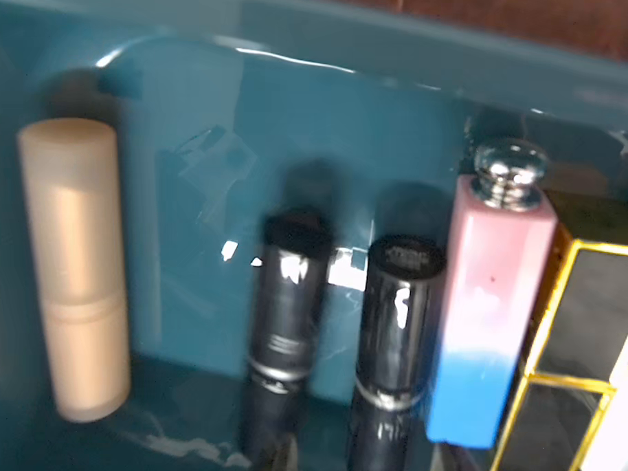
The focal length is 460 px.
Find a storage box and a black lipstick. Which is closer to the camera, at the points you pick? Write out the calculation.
Storage box: pixel (359, 24), depth ≈ 4.4 cm
Black lipstick: pixel (391, 355), depth ≈ 12.0 cm
Compare the depths: 4.4 < 12.0
Closer to the camera: storage box
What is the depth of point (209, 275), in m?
0.138
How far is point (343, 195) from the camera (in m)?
0.123
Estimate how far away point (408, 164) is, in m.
0.118
